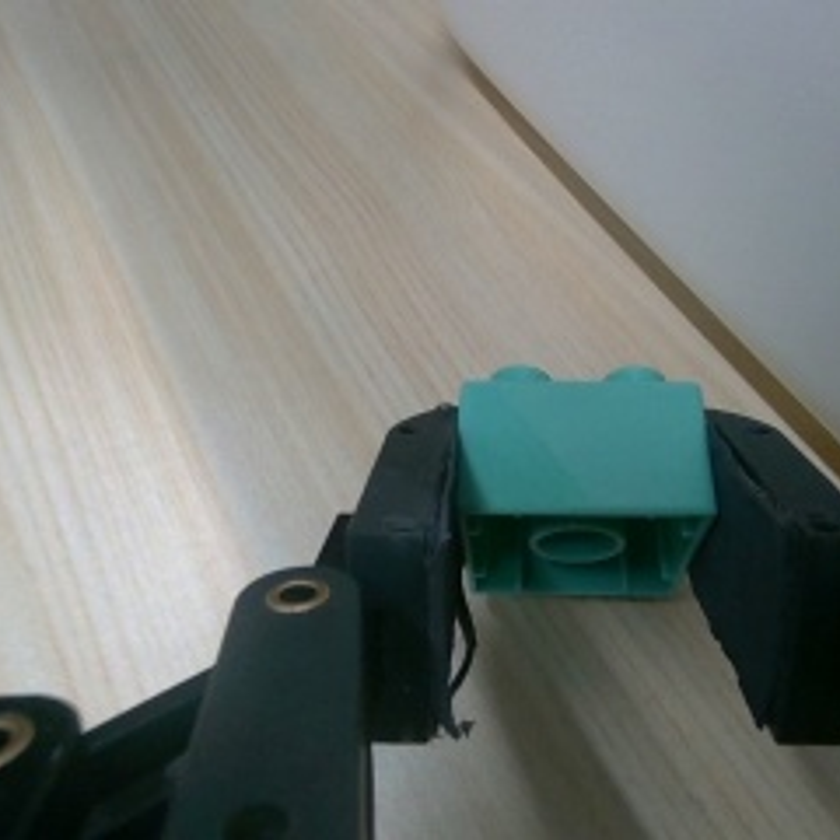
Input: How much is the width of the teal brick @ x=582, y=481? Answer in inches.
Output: 1.1 inches.
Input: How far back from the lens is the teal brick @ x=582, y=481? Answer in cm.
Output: 8.1 centimeters.
